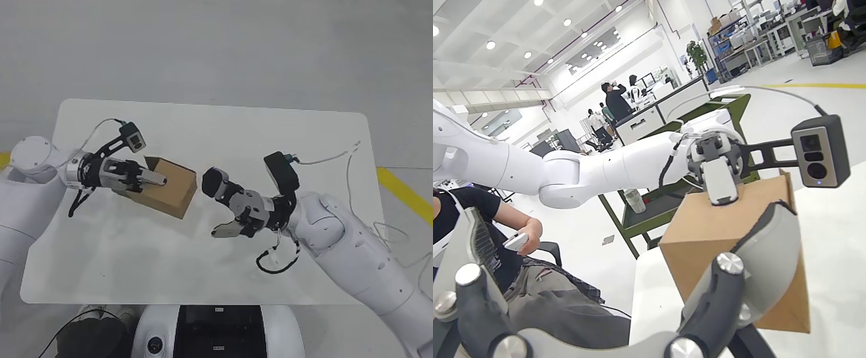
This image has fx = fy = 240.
- Distance of the spot at column 776, row 40 from the lens? Don't use digits.
- five hundred nine centimetres
- What's the camera-distance offset of the green cart at column 667, row 209 beyond the spot at column 748, row 214? Don't use digits.
- ninety-nine centimetres
- How far would I have to move to get from the green cart at column 667, row 209 to the carton at column 706, row 237 in a straight line? Don't use digits.
- one hundred centimetres
- Need depth of the carton at column 706, row 237 from the camera. Don't use digits.
- seventeen centimetres
- How far would I have to move to get from the spot at column 611, row 3 to the spot at column 575, row 88 in a straight line? Don't use digits.
- two hundred thirty-two centimetres
- How far from the camera would you say the spot at column 611, row 3 is? Don't use digits.
- five hundred ninety-nine centimetres
- In terms of depth, which comes first from the camera: the spot at column 575, row 88 or the spot at column 445, row 26?
- the spot at column 445, row 26
- the camera and the spot at column 568, row 1 less than 240 centimetres apart? Write 1 for yes and 0 for no.
- 0
